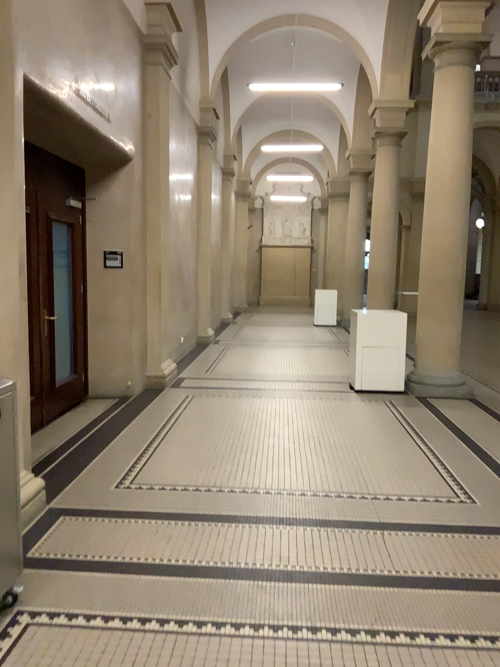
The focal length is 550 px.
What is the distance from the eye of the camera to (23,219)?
3254 millimetres

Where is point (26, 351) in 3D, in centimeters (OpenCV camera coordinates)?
(-138, 12, 339)

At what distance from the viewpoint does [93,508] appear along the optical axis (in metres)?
3.42

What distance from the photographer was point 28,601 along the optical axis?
8.05ft

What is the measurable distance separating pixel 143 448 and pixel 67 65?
3.09m

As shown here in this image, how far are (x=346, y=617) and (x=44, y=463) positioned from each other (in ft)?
8.85

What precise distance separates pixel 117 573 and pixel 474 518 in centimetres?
220

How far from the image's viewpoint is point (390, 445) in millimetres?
4746

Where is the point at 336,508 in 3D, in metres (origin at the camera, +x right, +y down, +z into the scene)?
(0.53, 1.11, 3.48)

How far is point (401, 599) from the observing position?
244cm

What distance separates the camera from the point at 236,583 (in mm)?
2605

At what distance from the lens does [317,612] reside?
7.92 ft

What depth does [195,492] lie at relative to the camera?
371 centimetres

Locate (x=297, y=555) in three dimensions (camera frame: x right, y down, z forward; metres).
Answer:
(0.24, 1.18, 2.94)

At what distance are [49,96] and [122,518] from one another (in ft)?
9.83

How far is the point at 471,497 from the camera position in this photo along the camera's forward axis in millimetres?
3715

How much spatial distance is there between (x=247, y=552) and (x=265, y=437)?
6.59 feet
